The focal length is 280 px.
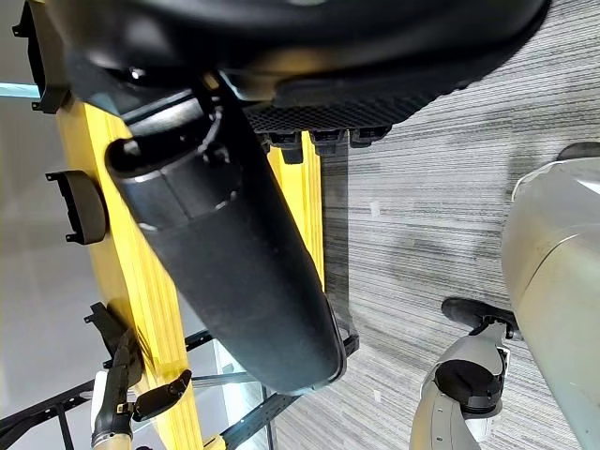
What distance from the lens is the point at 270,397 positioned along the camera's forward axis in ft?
2.41

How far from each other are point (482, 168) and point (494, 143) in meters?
0.05

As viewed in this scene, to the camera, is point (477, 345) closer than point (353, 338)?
Yes

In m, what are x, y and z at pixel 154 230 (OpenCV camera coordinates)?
(-0.033, -0.001, 0.065)

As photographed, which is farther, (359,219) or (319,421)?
(319,421)

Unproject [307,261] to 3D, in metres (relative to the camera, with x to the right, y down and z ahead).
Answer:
(0.003, 0.009, 0.089)

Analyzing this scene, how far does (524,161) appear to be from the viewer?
55.4 cm

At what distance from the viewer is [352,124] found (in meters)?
0.09

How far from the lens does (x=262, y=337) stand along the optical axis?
8.6 cm

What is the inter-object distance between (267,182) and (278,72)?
26 mm

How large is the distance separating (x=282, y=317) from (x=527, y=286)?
0.19 metres

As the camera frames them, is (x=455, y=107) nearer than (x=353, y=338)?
Yes

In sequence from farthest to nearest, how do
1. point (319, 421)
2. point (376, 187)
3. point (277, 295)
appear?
point (319, 421) → point (376, 187) → point (277, 295)

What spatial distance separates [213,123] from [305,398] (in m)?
1.42

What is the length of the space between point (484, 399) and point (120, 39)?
19.87 inches

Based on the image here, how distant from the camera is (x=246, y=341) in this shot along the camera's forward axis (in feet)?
0.28

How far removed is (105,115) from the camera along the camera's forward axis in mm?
413

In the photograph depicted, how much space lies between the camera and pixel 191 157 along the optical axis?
0.06m

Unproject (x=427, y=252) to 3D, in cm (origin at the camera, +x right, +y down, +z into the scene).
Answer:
(33.4, 5.0, 72.3)

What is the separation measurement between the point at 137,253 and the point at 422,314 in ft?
2.29

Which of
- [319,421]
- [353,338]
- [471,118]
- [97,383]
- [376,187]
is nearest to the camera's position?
[97,383]

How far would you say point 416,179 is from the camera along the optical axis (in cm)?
70.4

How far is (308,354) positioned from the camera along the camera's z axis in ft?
0.32
